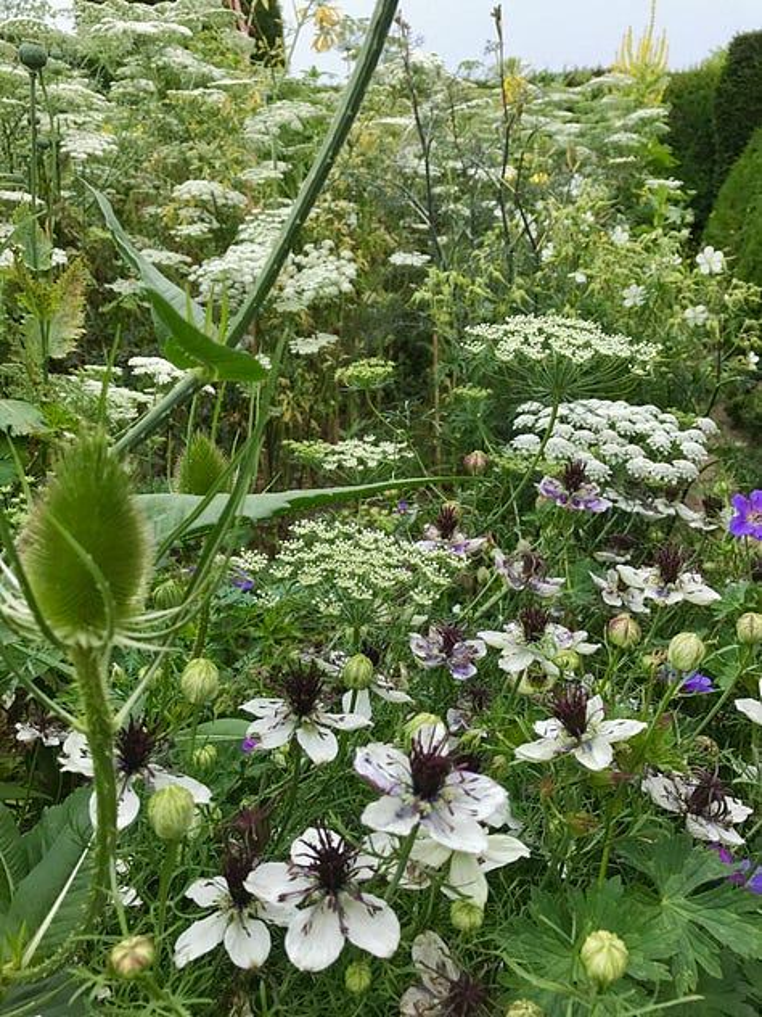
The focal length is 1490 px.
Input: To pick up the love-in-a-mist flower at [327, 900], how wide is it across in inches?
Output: Approx. 1.9 inches
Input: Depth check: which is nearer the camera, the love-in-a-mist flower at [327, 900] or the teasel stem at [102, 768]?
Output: The teasel stem
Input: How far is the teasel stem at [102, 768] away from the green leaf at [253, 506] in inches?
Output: Approx. 5.0 inches
